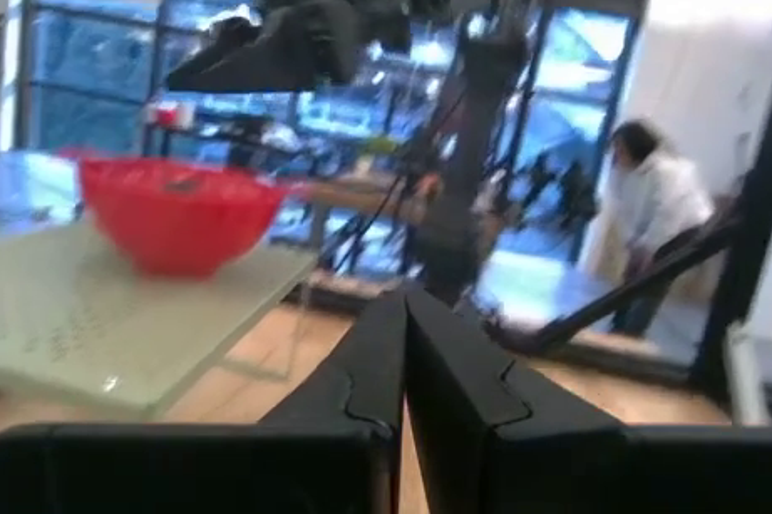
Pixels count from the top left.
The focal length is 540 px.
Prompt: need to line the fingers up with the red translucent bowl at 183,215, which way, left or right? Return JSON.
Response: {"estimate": "left"}

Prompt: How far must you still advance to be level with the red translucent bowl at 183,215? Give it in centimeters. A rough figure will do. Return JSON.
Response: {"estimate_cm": 22}

